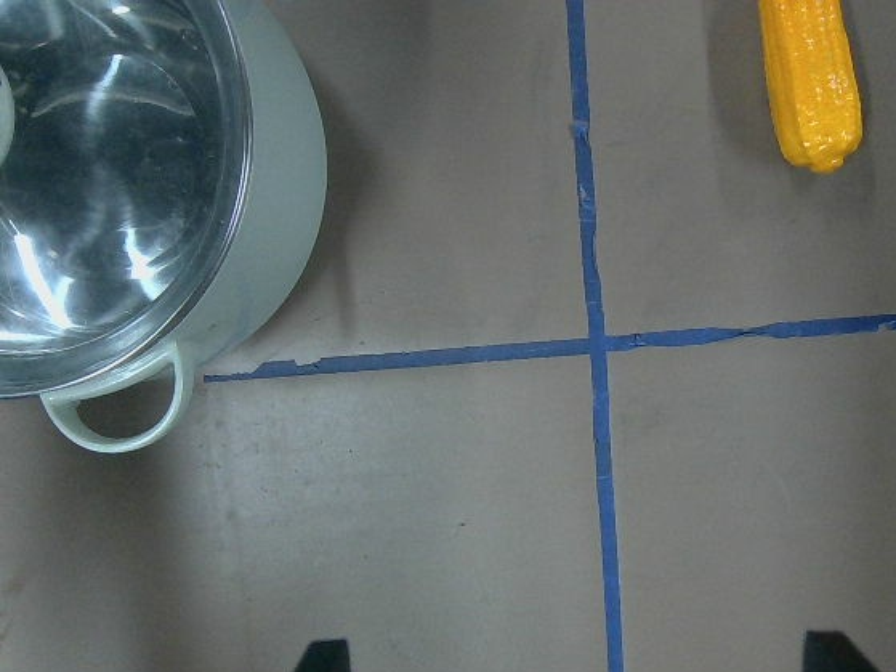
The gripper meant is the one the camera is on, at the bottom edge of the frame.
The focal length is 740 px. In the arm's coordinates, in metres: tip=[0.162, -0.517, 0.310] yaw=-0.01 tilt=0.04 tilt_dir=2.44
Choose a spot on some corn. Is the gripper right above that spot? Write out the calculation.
Corn: pixel (807, 52)
Spot straight below the gripper: (553, 444)
Error right in the image ≈ 0.140 m
Error up in the image ≈ 0.220 m
Image right, in the arm's axes = (cos(yaw), sin(yaw)) = (cos(-0.01), sin(-0.01)) = (1.000, -0.010)
Image up, in the arm's axes = (-sin(yaw), cos(yaw)) = (0.010, 1.000)
Move = error right * image right + error up * image up = 0.140 * (1.000, -0.010) + 0.220 * (0.010, 1.000) = (0.142, 0.219) m
Target = tip + move = (0.162, -0.517) + (0.142, 0.219) = (0.304, -0.298) m
Length of the move = sqrt(0.142^2 + 0.219^2) = 0.261 m
Lined up (within 0.02 m)? 0.261 >= 0.02, so no
